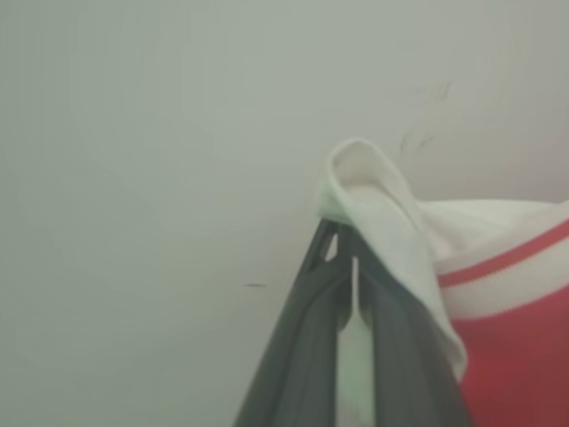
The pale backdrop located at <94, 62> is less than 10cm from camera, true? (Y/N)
N.
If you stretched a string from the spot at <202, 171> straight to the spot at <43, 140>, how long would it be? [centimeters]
They're about 9.6cm apart.
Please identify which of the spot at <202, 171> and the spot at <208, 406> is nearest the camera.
The spot at <202, 171> sits closer.
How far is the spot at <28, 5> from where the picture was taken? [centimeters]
It's roughly 23.4cm from the lens.
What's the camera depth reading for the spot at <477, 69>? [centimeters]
Depth: 20.5cm.
